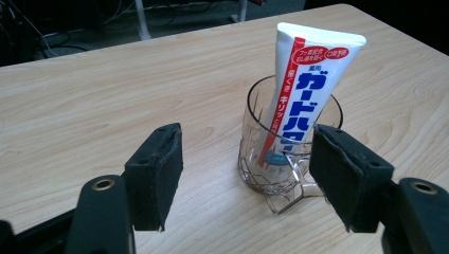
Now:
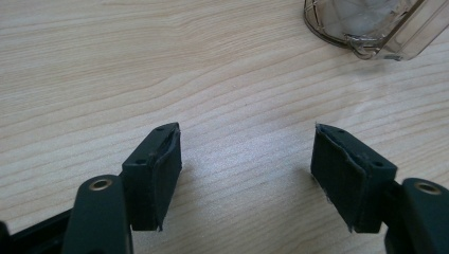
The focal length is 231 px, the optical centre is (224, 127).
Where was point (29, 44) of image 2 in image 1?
[42, 217]
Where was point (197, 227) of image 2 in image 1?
out of view
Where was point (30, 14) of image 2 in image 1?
[38, 184]
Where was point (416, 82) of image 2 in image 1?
[306, 219]
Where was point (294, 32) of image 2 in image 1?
[233, 184]
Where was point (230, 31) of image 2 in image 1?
[190, 188]
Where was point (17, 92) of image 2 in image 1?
out of view
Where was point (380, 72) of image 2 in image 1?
[286, 214]
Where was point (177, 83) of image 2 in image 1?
[157, 241]
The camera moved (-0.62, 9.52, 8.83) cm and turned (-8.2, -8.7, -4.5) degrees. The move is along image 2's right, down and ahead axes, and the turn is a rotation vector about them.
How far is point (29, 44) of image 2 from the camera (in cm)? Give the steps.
In image 1: (42, 217)
Lens distortion: small
Without the rotation = (42, 217) rotated by (8.2, 8.7, 4.5) degrees = (94, 163)
Disparity in y = 163 − 44 = 119 px
Pixels from centre = 163 − 127 = 36 px
Depth = (focal length × move down − pixels from centre × move ahead) / disparity = (231 × 9.52 − 36 × 8.83) / 119 = (2199.12 − 317.88) / 119 = 1881.24 / 119 = 15.8 cm
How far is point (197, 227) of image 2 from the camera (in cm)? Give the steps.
In image 1: out of view, so can't triangulate
Depth by eye ≈ 9.6 cm
